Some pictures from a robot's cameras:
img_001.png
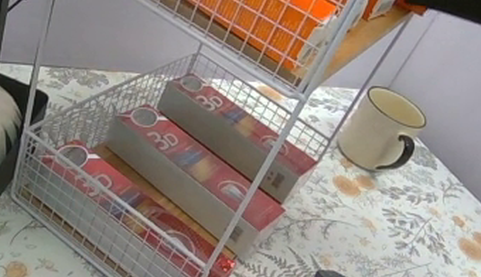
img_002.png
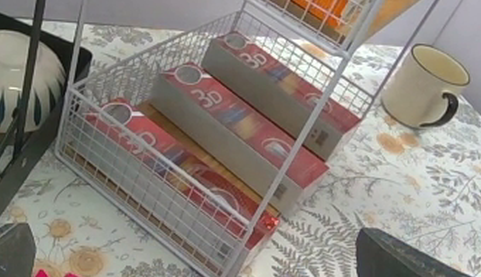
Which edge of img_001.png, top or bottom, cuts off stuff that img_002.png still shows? Bottom.
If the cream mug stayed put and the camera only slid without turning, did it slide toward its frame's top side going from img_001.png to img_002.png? No.
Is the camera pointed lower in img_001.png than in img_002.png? No.
